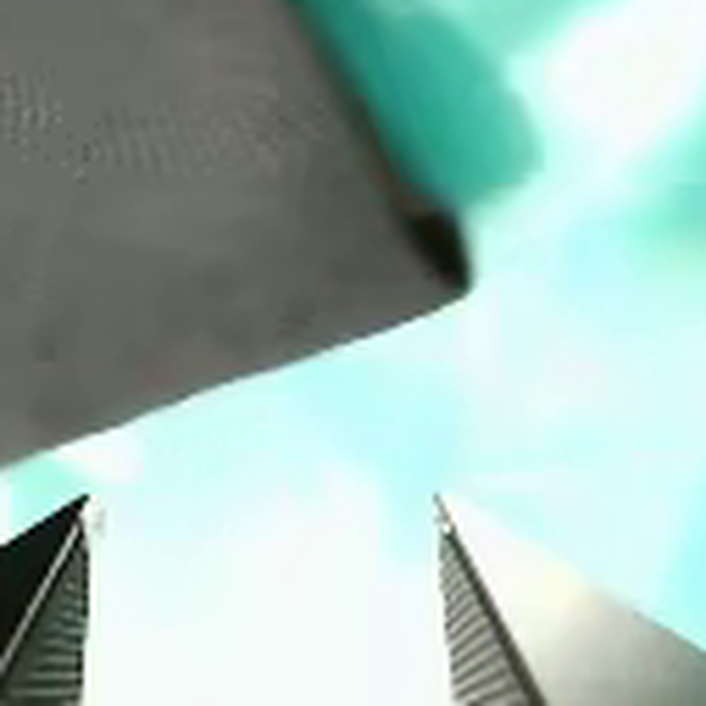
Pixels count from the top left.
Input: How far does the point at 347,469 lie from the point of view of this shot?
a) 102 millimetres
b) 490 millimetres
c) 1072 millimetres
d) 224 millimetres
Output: d) 224 millimetres
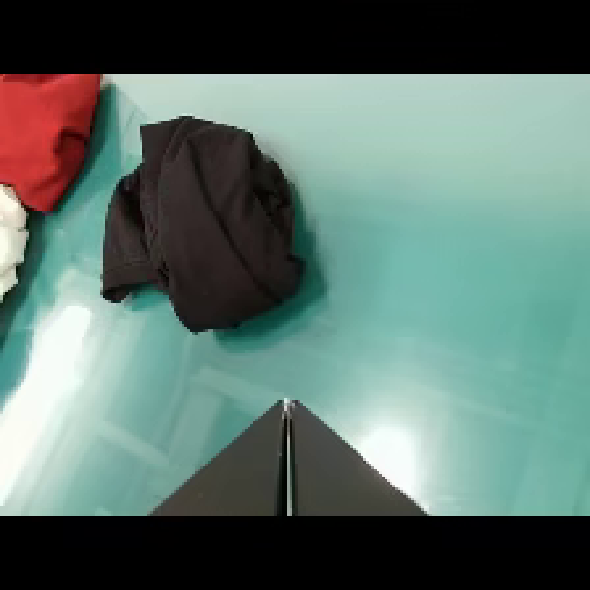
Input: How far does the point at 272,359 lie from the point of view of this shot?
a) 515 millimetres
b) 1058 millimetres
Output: a) 515 millimetres
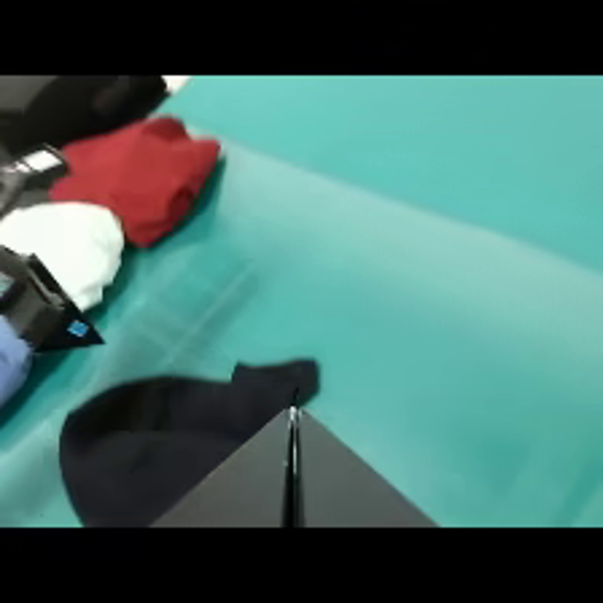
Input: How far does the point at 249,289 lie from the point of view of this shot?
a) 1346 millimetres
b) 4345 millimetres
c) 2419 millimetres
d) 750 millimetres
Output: d) 750 millimetres
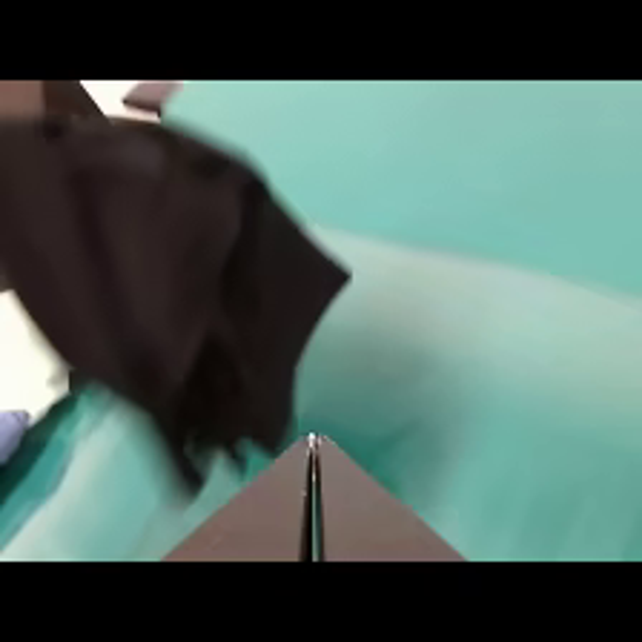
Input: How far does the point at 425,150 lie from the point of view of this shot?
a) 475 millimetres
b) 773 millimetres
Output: b) 773 millimetres
